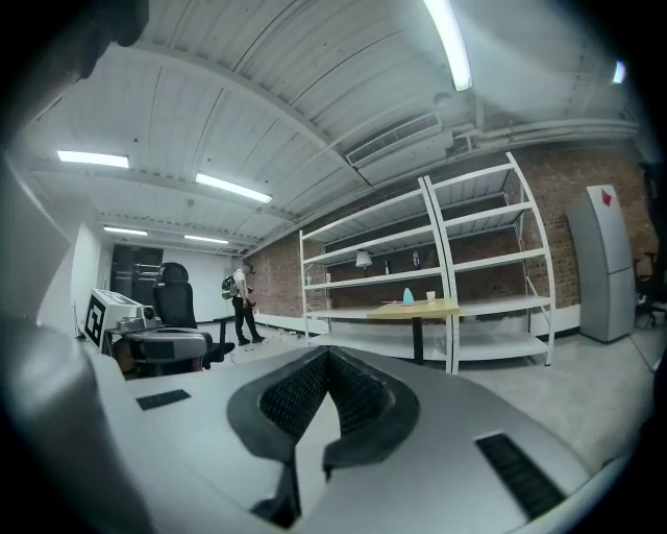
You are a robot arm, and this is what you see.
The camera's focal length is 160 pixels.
What is the distance between the camera and the blue container @ (406, 297)? Reply in plain English.
I'd say 1.15 m.

Which one is more distant from the lens: pixel (292, 175) or the cup @ (429, 297)? Reply in plain English.
Pixel (292, 175) is the farther one.

What distance separates pixel (450, 343) from the camera? Reply in plain English.
Maybe 1.15 m.

Tell which is farther away: pixel (343, 265) or pixel (394, 153). Reply in plain English.
I think pixel (343, 265).

